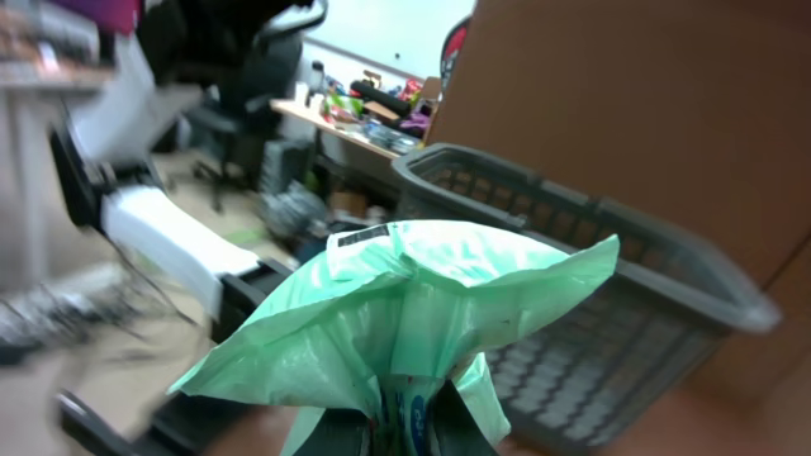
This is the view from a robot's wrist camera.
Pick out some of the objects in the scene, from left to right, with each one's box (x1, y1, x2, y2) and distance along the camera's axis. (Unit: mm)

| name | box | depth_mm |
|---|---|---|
| black office chair | [185, 28, 302, 213] | 2409 |
| cluttered wooden desk | [271, 100, 399, 160] | 2422 |
| whiteboard | [274, 0, 475, 79] | 2878 |
| cardboard box | [329, 191, 367, 219] | 2601 |
| cardboard box | [364, 101, 399, 120] | 2495 |
| gray plastic basket | [393, 144, 779, 455] | 478 |
| cardboard box | [421, 77, 441, 101] | 2409 |

